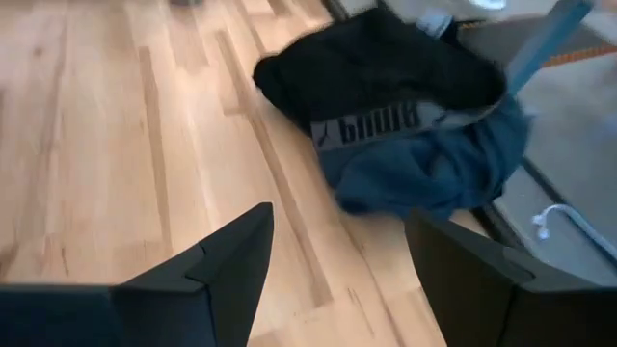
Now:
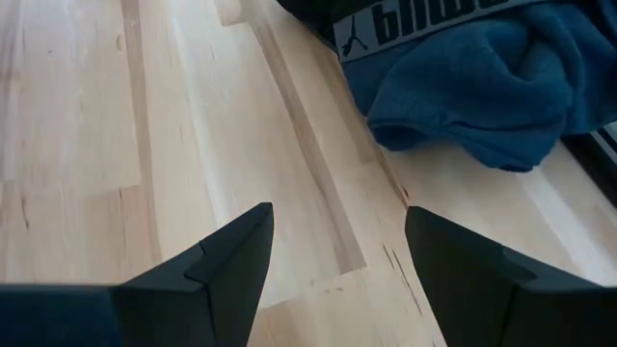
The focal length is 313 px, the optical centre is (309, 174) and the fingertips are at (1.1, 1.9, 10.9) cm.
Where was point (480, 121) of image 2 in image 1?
[407, 202]
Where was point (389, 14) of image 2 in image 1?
[350, 126]
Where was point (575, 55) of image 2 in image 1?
[460, 164]
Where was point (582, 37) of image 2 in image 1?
[465, 152]
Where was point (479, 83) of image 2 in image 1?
[405, 177]
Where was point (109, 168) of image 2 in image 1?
[134, 224]
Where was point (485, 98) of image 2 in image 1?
[408, 187]
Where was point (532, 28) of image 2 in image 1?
[435, 146]
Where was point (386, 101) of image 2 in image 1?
[347, 182]
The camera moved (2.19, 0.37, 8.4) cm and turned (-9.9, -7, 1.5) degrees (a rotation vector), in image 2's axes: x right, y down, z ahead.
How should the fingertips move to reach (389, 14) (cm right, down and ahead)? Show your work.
Match in image 1: (350, 126)
Lens distortion: small
Without the rotation = (350, 126) rotated by (9.9, 7, -1.5) degrees = (390, 65)
Disparity in y = 65 - 14 = 51 px
Pixels from centre = 65 - 174 = -109 px
Depth = (focal length * move down - pixels from centre * move ahead) / disparity = (313 * 0.37 - (-109) * 8.4) / 51 = (115.81 - (-915.6)) / 51 = 1031.41 / 51 = 20.2 cm
Right of the camera = (x - centre x) * depth / focal length = (389 - 309) * 20.2 / 313 = 5.2 cm
Down from the camera = (y - centre y) * depth / focal length = (14 - 174) * 20.2 / 313 = -10.3 cm
Offset = (right, down, depth) - fingertips = (5.2, -10.3, 20.2) - (1.1, 1.9, 10.9) = (4.1, -12.2, 9.3) cm
Between the fingers? no
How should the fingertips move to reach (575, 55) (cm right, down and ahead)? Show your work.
Match in image 1: (460, 164)
Lens distortion: small
Without the rotation = (460, 164) rotated by (9.9, 7, -1.5) degrees = (514, 101)
Disparity in x = 514 - 575 = -61 px
Pixels from centre = 514 - 309 = 205 px
Depth = (focal length * move right - pixels from centre * move ahead) / disparity = (313 * 2.19 - 205 * 8.4) / (-61) = (685.47 - 1722) / (-61) = -1036.53 / (-61) = 17.0 cm
Right of the camera: about 14.6 cm
Down from the camera: about -6.6 cm
Offset = (right, down, depth) - fingertips = (14.6, -6.6, 17.0) - (1.1, 1.9, 10.9) = (13.5, -8.5, 6.1) cm
Between the fingers? no
